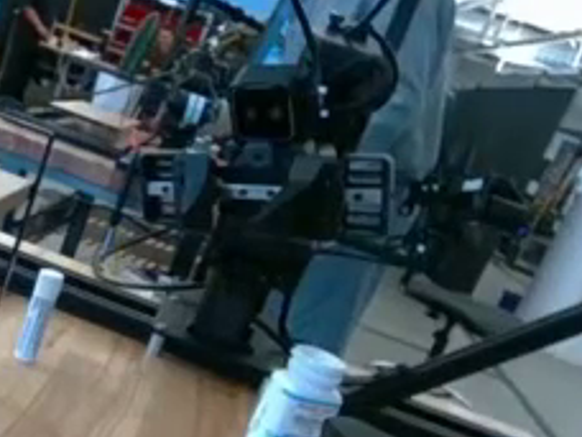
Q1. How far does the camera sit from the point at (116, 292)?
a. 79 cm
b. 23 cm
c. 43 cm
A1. a

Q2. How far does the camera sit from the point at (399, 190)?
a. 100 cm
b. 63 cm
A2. b

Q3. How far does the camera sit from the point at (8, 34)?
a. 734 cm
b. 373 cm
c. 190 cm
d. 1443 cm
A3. b

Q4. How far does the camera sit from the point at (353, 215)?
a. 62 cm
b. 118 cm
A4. a

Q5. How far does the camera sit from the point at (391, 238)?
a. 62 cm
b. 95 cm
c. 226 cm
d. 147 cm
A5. a

